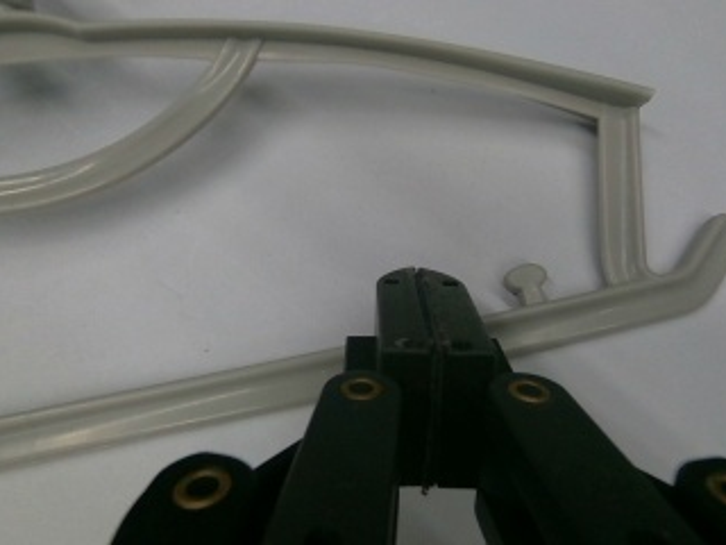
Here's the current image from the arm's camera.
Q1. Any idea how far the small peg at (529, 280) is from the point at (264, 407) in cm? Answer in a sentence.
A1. I'd say 7.0 cm.

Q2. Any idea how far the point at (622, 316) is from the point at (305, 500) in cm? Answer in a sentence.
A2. I'd say 9.8 cm.

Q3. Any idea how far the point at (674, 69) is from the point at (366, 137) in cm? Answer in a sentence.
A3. I'd say 10.1 cm.

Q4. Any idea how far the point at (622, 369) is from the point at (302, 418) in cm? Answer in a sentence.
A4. I'd say 7.6 cm.

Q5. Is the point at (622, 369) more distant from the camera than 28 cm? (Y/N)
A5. N

